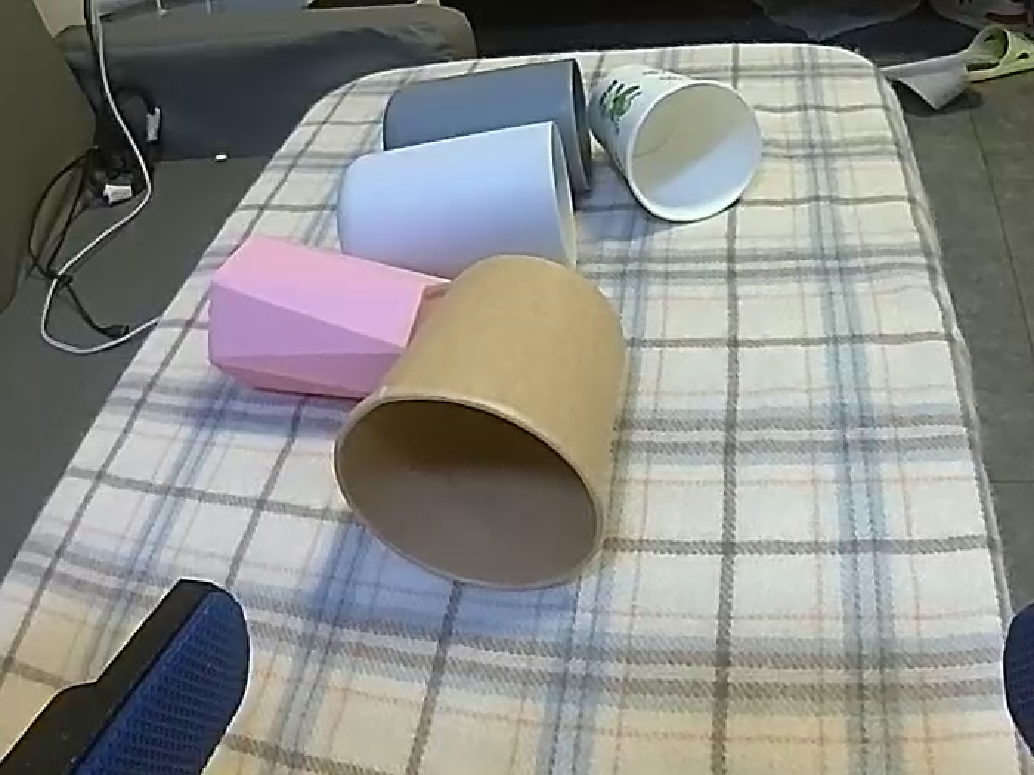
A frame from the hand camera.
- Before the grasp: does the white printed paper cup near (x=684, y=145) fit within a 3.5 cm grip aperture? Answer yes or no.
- No.
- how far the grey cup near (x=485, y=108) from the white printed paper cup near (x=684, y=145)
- 10.1 cm.
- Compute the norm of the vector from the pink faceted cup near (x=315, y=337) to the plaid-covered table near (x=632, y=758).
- 20.3 cm.
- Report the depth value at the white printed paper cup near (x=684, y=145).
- 44.8 cm.
